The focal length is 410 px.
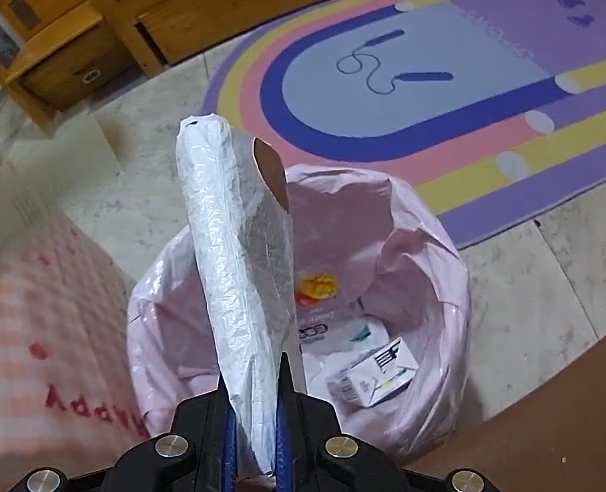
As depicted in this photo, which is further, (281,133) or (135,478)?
(281,133)

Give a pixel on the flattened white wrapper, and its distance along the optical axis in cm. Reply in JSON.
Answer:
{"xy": [239, 280], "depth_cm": 11.0}

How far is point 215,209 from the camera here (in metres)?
0.12

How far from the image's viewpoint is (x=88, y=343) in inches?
12.21

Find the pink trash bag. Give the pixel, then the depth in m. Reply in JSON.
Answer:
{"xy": [419, 413], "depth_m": 0.231}

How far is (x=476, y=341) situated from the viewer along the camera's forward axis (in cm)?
50.3

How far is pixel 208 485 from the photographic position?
0.07 metres

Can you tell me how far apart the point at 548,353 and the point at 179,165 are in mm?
520

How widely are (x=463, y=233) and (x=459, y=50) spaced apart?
49.7 centimetres

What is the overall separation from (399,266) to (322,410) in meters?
0.27

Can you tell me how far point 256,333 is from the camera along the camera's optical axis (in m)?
0.10

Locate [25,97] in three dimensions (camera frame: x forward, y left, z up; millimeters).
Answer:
(1094, 915, 525)

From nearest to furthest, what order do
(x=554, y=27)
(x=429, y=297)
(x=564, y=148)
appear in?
(x=429, y=297) → (x=564, y=148) → (x=554, y=27)

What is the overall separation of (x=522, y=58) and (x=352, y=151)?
475 millimetres

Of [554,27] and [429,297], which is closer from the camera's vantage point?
[429,297]

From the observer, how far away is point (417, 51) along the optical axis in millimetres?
851

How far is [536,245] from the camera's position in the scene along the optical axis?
0.55 metres

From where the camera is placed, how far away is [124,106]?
112.0 centimetres

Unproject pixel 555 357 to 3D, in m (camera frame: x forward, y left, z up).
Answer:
(0.456, -0.339, -0.139)
